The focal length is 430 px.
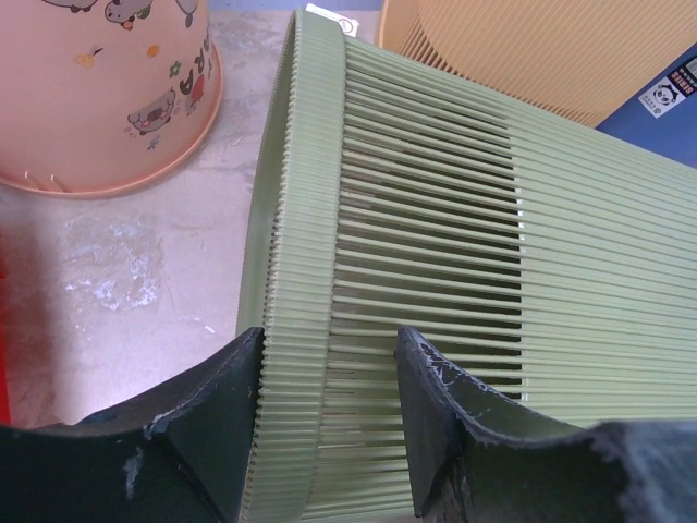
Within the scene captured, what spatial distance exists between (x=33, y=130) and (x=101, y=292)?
5.11 inches

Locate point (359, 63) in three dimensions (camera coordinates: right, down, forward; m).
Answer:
(0.002, -0.080, 0.168)

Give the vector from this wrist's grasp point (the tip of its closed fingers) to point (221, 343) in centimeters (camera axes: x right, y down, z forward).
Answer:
(-10.2, 4.0, 20.3)

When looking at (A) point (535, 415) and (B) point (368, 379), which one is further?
(B) point (368, 379)

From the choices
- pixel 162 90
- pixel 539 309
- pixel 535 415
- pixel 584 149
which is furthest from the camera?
pixel 162 90

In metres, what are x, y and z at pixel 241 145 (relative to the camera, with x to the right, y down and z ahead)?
(-0.107, -0.114, 0.402)

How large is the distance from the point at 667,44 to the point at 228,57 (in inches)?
14.95

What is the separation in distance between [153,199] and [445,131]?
28.5 centimetres

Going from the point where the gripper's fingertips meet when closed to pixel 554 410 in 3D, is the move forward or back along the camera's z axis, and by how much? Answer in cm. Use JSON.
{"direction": "forward", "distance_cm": 2.2}

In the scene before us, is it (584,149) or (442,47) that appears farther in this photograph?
(442,47)

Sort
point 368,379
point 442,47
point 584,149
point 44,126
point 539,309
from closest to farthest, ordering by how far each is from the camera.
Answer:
point 368,379, point 539,309, point 584,149, point 44,126, point 442,47

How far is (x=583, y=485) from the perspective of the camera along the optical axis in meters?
0.038

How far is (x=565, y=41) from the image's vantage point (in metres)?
0.313

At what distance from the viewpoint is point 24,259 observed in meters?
0.331

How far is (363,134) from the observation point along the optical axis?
157 millimetres

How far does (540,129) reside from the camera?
0.203 meters

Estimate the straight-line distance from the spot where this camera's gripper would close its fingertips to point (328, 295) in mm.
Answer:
19

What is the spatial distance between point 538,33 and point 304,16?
0.748ft

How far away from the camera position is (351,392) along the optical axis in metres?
0.139

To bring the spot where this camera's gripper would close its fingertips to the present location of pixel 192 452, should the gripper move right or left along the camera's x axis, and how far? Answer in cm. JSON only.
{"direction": "left", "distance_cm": 2.1}

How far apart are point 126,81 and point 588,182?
0.273m

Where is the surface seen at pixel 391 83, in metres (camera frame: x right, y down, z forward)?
(0.015, -0.075, 0.173)

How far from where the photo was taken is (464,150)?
177 mm

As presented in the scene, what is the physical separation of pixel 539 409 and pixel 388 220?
0.317 ft

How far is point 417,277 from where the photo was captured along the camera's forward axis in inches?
5.99

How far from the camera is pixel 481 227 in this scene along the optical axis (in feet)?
0.571

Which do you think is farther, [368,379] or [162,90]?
[162,90]
